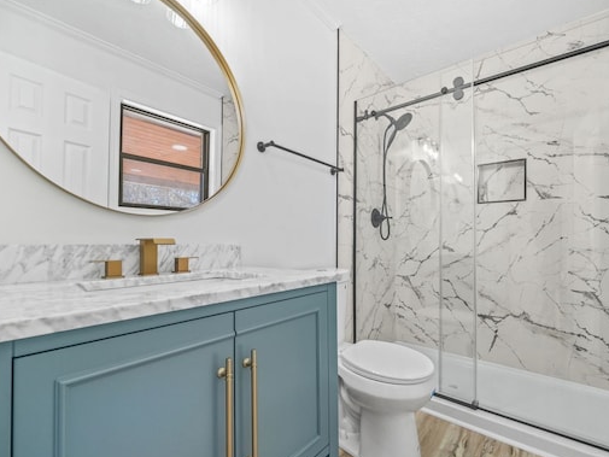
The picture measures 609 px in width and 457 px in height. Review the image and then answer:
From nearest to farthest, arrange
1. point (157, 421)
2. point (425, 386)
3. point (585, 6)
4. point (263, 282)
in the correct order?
point (157, 421) → point (263, 282) → point (425, 386) → point (585, 6)

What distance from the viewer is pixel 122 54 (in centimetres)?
117

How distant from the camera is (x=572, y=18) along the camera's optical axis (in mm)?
2025

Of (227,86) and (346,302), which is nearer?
(227,86)

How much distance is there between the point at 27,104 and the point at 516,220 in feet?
8.70

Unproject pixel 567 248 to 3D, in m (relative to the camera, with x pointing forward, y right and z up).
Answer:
(2.04, 1.78, -0.14)

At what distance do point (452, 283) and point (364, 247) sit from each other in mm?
645

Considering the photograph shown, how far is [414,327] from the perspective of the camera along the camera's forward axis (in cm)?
238

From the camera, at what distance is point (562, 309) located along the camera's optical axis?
6.71 ft

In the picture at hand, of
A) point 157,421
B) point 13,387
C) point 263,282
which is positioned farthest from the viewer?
point 263,282

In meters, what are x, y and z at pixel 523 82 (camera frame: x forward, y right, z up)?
(2.23, 1.58, 1.05)

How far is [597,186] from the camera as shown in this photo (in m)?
1.94

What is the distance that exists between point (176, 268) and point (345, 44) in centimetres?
195

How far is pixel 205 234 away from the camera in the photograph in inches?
53.8

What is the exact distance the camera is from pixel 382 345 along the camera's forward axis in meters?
1.71

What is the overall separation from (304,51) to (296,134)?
1.74 ft

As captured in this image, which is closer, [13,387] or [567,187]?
[13,387]

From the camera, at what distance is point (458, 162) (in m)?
2.00

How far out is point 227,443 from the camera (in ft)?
2.58

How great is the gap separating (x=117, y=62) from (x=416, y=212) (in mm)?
1860

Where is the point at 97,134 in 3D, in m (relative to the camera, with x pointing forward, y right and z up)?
(1.09, -0.66, 0.30)

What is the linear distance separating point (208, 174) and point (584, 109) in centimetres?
234

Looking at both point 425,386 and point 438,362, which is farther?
point 438,362
